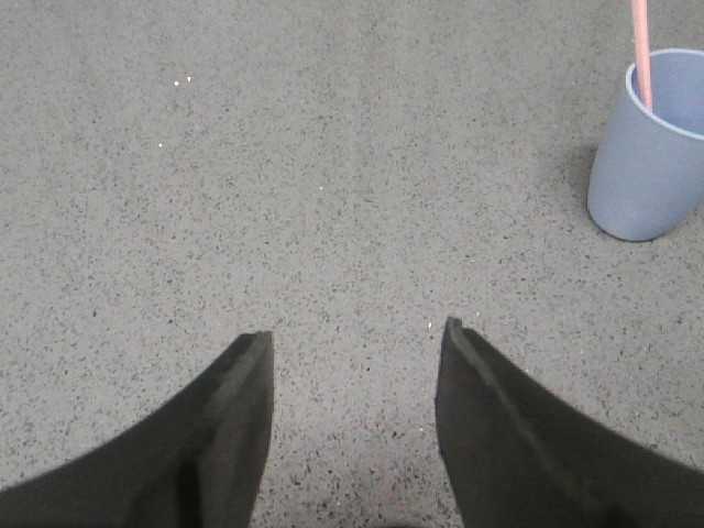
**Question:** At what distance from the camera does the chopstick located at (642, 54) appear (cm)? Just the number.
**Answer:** 30.3

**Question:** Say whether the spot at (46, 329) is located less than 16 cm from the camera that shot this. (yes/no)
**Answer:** no

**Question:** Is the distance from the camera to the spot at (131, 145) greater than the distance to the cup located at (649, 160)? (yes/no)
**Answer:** yes

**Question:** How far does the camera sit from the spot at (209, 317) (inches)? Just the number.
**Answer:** 13.3

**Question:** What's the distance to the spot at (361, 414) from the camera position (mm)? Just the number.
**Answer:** 302

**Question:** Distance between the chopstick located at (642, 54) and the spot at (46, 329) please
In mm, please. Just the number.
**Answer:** 385

